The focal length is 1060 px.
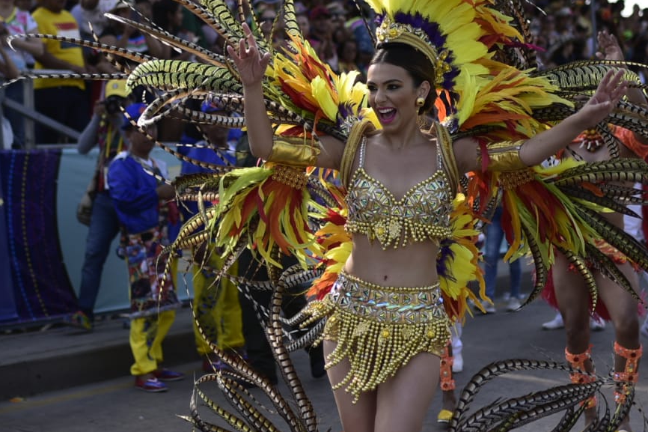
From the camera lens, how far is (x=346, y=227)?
402 centimetres

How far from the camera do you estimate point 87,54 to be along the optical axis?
10.8m

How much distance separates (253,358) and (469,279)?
3.55 metres

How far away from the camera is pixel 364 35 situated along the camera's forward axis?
43.3 feet

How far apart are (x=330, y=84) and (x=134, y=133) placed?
3683 mm

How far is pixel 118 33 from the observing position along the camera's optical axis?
10.1 meters

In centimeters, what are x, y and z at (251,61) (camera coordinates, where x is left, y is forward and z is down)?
(25, 363, -53)

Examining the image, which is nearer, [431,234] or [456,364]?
[431,234]

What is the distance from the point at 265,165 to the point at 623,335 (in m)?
2.70

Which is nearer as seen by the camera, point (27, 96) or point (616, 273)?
point (616, 273)

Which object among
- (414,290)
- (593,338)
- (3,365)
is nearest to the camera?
(414,290)

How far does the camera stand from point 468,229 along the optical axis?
14.5ft

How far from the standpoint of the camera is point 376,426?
374 centimetres

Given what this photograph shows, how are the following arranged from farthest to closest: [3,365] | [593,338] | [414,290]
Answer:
[593,338], [3,365], [414,290]

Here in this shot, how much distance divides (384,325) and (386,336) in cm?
4

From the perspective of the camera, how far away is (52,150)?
8834 mm

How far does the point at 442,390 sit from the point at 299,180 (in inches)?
105

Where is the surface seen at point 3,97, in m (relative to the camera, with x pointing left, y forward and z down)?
(2.74, 8.99, -1.01)

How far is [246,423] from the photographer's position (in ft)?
13.8

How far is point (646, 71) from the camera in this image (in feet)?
53.5

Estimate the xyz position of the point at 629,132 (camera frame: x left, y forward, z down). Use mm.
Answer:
(-1900, 6607, -517)

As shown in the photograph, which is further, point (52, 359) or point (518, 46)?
point (52, 359)

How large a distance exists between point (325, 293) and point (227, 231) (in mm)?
494
